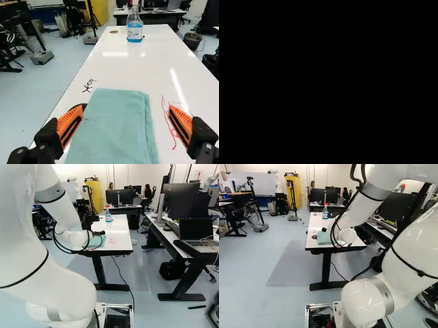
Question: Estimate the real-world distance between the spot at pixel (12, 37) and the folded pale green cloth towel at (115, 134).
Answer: About 217.4 centimetres apart.

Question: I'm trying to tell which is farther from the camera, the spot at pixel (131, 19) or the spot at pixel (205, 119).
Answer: The spot at pixel (131, 19), I'd say.

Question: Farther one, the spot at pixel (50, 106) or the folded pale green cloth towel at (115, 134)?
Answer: I'd go with the spot at pixel (50, 106).

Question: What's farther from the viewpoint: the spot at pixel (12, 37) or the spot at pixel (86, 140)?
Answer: I think the spot at pixel (12, 37).

